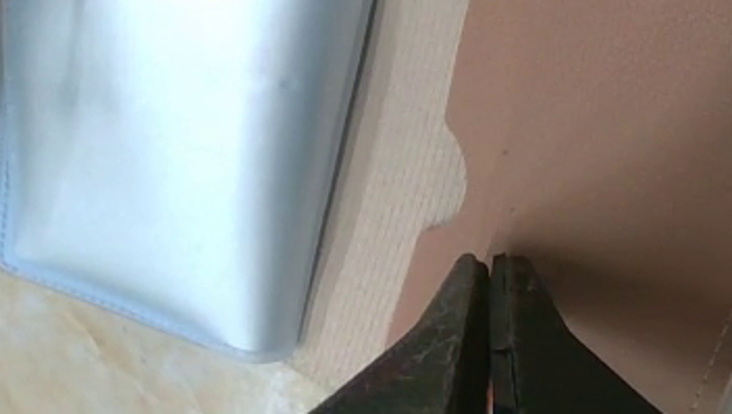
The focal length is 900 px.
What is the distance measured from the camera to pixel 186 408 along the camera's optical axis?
212 millimetres

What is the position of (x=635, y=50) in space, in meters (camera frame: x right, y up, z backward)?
(0.040, 0.023, -0.129)

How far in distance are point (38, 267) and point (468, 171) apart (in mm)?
88

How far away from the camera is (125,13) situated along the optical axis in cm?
15.6

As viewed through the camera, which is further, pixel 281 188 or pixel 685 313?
pixel 281 188

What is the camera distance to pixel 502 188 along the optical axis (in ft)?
0.485

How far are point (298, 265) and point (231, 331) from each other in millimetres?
18

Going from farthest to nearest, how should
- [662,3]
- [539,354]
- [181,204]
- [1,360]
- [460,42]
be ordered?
[1,360] > [181,204] > [460,42] > [662,3] > [539,354]

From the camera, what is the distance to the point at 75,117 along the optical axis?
0.168 metres

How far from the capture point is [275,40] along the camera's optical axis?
0.148 meters

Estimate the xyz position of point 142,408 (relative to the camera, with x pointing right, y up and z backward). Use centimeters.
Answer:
(-5.0, -4.6, -22.0)

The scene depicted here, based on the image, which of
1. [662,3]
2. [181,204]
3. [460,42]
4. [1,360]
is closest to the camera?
[662,3]

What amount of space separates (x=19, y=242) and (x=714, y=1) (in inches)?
5.32

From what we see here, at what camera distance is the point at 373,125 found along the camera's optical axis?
0.159 m

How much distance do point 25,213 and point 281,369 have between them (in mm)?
57

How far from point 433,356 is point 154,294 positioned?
89mm

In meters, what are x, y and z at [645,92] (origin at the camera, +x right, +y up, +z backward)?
(0.042, 0.017, -0.129)

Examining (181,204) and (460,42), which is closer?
(460,42)

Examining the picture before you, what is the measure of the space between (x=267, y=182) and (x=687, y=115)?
0.072m

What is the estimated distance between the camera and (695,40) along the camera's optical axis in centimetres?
12.3

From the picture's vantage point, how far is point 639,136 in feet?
0.431

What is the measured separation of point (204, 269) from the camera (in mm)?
169

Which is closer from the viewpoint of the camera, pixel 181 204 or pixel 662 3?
pixel 662 3
